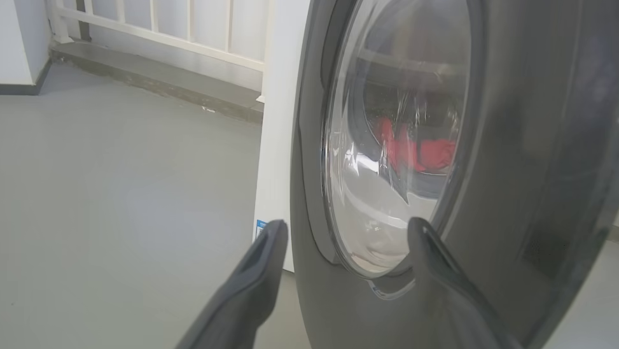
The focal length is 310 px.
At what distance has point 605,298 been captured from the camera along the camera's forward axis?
853mm

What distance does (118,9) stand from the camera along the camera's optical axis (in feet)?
4.45

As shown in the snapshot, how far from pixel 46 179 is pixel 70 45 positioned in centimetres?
94.6

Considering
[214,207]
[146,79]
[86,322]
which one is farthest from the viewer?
[146,79]

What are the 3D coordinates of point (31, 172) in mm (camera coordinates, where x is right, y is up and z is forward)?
(-652, 4, 784)

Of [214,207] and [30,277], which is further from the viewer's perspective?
[214,207]

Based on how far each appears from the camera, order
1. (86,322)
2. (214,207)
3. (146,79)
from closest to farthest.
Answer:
(86,322) < (214,207) < (146,79)

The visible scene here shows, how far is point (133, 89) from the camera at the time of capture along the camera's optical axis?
4.320ft

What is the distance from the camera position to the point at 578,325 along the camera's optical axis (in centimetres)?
72.4

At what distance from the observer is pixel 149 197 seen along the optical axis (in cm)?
79.7

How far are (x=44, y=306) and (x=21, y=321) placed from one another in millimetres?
33

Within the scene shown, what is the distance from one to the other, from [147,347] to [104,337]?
2.66 inches

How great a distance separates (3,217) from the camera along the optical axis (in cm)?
65.5

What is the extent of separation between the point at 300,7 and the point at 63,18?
1.44 m

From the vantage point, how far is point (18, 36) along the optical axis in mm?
1104

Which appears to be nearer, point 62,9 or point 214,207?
point 214,207

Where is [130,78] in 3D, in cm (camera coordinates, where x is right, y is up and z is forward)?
(-70.0, 37.6, 132.7)

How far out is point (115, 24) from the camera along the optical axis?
1.37 metres

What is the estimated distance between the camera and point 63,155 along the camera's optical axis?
86.3cm

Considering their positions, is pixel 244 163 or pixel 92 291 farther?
pixel 244 163

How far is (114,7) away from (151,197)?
39.39 inches

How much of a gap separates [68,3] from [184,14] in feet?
1.65

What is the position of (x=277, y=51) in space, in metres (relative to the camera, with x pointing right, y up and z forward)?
(-0.046, 0.183, 0.486)
